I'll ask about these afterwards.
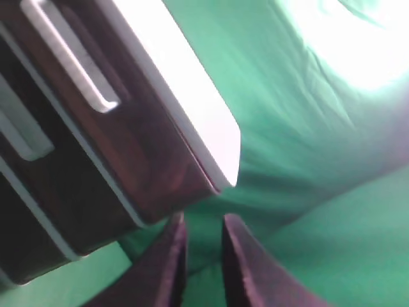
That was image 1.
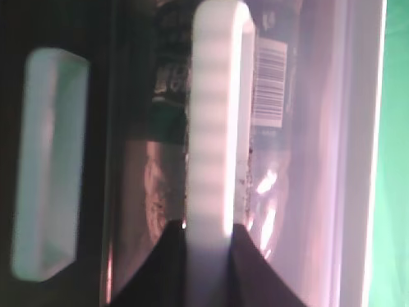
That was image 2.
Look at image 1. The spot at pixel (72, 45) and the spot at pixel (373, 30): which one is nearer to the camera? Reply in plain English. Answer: The spot at pixel (72, 45), by the look of it.
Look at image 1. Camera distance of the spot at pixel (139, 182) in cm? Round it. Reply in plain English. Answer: The camera is 30 centimetres from the spot at pixel (139, 182).
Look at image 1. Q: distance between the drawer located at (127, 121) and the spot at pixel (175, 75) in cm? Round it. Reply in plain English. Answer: Roughly 7 centimetres in a straight line.
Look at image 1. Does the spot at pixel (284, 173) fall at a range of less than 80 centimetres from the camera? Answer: yes
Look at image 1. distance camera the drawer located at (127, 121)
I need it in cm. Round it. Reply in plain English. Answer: Looks like 29 centimetres.
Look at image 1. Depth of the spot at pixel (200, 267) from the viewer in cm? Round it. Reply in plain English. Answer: The depth is 55 centimetres.
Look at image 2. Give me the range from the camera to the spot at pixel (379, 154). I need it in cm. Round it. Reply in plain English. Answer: 40 centimetres.
